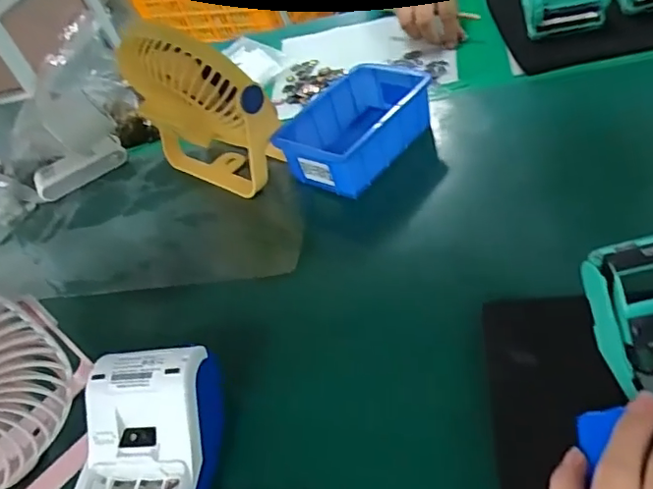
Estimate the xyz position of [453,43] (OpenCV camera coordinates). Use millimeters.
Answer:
(158, -249, 690)

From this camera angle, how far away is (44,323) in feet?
1.196

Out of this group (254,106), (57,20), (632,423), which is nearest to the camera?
(632,423)

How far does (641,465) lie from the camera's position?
24.2cm

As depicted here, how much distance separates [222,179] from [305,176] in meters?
0.106

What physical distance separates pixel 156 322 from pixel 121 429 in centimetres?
13.5

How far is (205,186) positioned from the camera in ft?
1.978

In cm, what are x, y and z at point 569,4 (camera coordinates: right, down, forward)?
(25.9, -25.6, 59.3)

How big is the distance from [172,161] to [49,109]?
18.7 cm

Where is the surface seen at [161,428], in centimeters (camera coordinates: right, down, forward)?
(-10.2, 11.5, 34.6)

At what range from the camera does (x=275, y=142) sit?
529 millimetres

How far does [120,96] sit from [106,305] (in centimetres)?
39.5

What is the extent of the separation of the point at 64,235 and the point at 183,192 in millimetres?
136

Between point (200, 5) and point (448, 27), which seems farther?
point (200, 5)

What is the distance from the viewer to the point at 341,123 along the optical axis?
59.8cm

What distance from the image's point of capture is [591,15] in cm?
60.1

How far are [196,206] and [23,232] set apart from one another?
0.221m

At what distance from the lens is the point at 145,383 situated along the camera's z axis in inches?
13.81

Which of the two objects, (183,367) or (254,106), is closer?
(183,367)

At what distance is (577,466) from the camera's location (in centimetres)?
27.0

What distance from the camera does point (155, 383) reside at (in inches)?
13.78

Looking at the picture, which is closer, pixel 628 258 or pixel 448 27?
pixel 628 258

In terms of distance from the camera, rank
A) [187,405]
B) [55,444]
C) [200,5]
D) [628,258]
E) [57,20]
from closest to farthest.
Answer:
[628,258] < [187,405] < [55,444] < [57,20] < [200,5]
